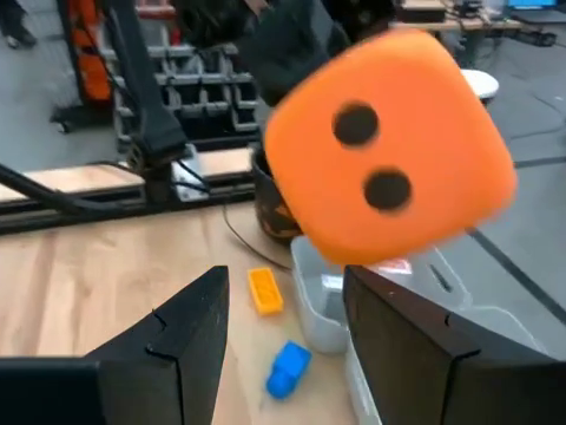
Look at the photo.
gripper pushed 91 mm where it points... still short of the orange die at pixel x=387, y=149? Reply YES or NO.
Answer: NO
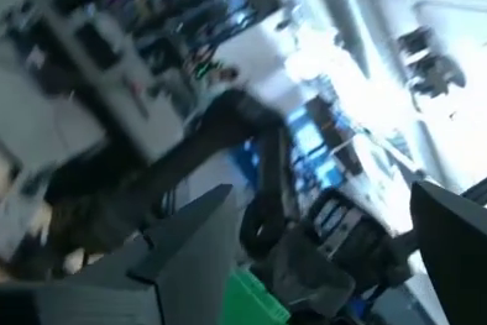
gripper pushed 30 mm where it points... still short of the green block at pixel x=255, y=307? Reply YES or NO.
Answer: YES
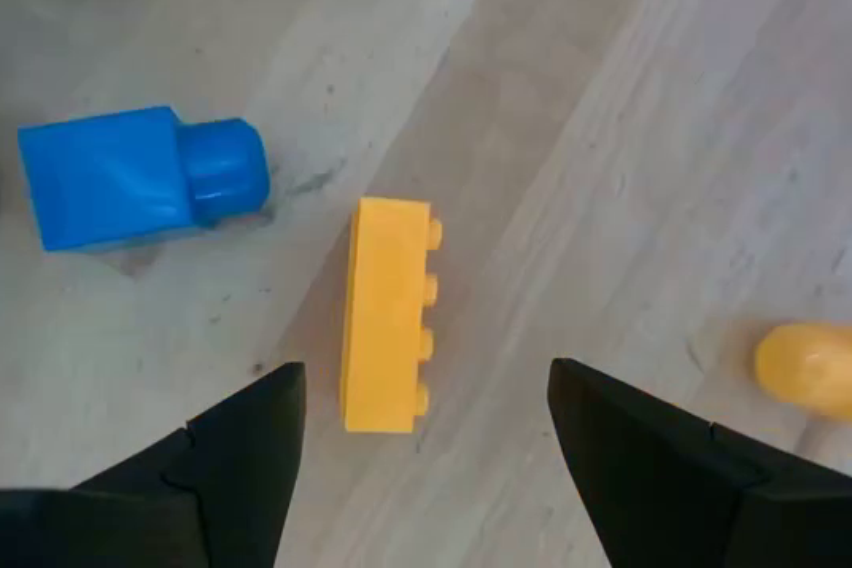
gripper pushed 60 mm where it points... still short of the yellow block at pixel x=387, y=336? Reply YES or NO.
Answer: NO
